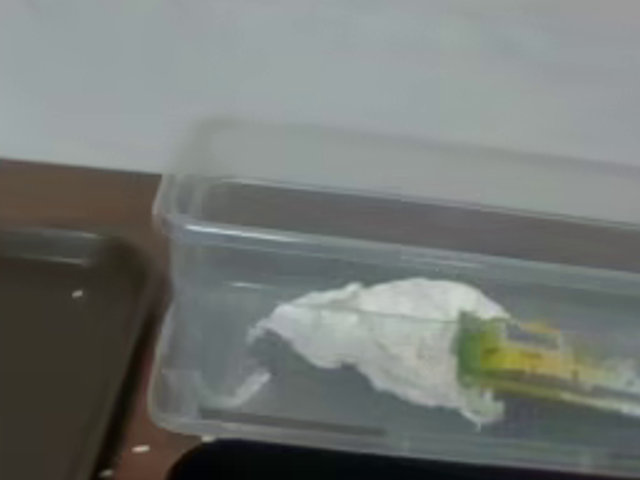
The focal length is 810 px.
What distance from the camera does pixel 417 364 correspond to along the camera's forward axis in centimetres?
38.2

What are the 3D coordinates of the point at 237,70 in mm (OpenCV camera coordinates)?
(-59, -120, 585)

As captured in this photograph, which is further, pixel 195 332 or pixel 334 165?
pixel 334 165

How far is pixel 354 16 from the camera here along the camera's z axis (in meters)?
0.569

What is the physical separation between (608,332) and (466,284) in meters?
0.078

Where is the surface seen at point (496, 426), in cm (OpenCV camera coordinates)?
(8.1, 8.6, 36.8)

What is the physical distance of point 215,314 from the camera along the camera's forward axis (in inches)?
14.85

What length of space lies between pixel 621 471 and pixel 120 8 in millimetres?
432

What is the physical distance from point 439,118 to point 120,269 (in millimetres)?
264

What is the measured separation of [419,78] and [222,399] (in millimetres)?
312

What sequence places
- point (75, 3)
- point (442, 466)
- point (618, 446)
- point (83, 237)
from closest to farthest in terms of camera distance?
1. point (442, 466)
2. point (618, 446)
3. point (83, 237)
4. point (75, 3)

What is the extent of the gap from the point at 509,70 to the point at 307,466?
0.382m

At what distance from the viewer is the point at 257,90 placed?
1.940ft

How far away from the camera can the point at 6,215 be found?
526 millimetres

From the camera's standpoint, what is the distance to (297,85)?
591 mm

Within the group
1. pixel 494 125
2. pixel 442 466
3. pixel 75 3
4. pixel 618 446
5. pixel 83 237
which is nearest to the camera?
pixel 442 466

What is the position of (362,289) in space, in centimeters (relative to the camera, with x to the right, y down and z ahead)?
(1.9, 2.3, 36.7)

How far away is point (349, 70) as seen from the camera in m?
0.586

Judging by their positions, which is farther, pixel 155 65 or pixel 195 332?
pixel 155 65

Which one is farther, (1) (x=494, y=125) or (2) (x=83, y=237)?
(1) (x=494, y=125)

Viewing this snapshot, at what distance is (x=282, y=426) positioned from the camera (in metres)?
0.360

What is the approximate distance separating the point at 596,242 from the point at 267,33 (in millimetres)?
264

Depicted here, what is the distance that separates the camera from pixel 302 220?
45.2 cm
